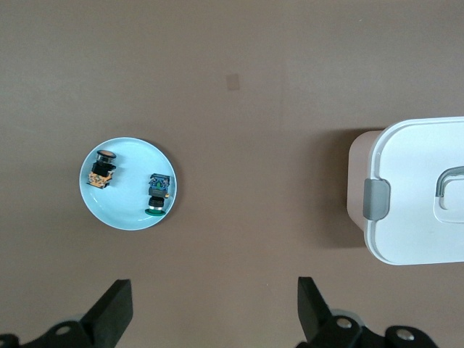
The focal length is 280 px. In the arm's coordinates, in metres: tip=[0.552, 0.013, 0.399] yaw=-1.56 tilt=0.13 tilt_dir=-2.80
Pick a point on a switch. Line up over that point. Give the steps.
Switch: pixel (101, 169)
Going straight down, the gripper lands at: (220, 165)
Offset right in the image ≈ -0.220 m
Offset up in the image ≈ 0.002 m
Image right, in the arm's axes = (cos(yaw), sin(yaw)) = (cos(-1.56), sin(-1.56)) = (0.011, -1.000)
Image up, in the arm's axes = (-sin(yaw), cos(yaw)) = (1.000, 0.011)
Move = offset right · image right + offset up · image up = -0.220 · (0.011, -1.000) + 0.002 · (1.000, 0.011) = (0.000, 0.220) m
Goal = tip + move = (0.552, 0.013) + (0.000, 0.220) = (0.552, 0.233) m
Distance to move = √(0.000² + 0.220²) = 0.220 m
Lined up before the move (within 0.02 m)? 0.220 ≥ 0.02, so no
